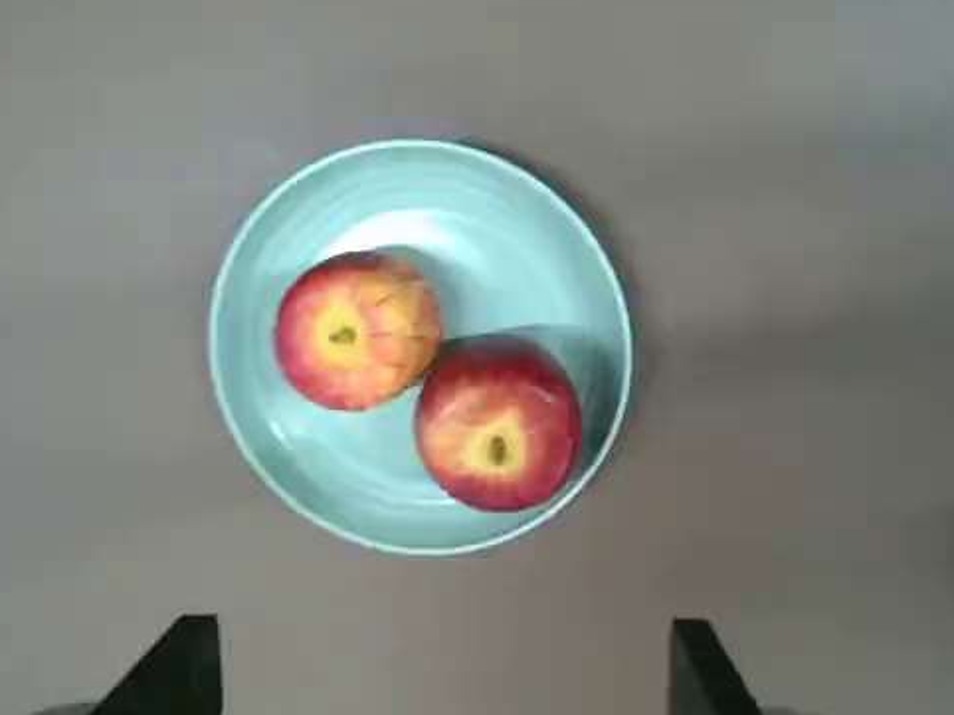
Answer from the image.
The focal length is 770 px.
**Question:** how far is the plate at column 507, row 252 in front of gripper along the direction its pointing
(1) 39.9 cm
(2) 21.5 cm
(3) 137.5 cm
(4) 74.0 cm
**Answer:** 2

**Question:** For alignment with the plate, what lateral step should the arm take?
**Answer:** Right: 1.3 cm.

